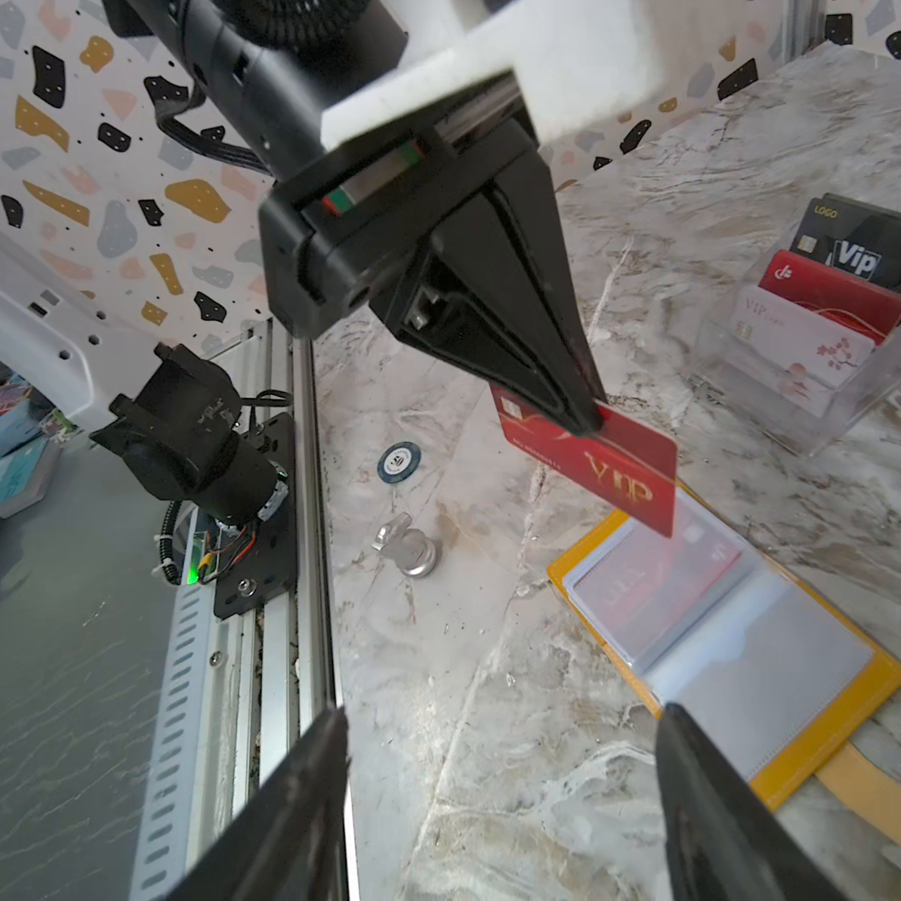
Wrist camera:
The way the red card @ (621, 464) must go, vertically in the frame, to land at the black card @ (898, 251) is up.
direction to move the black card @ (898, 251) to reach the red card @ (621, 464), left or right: left
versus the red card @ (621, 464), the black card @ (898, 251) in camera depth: farther
